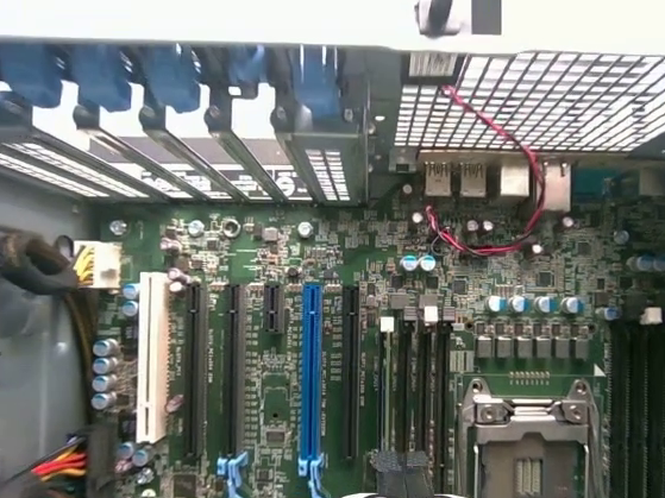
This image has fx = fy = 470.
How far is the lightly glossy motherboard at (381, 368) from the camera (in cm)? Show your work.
Physical size ≈ 27.1 cm
Endpoints: (101, 390), (609, 351)
Apparent size = √((609 - 101)² + (390 - 351)²) = 509 px
Depth = focal length × physical size / apparent size = 470 × 27.1 / 509 = 25.0 cm
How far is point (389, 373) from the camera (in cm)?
23.1
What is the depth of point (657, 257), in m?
0.254
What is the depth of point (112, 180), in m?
0.207
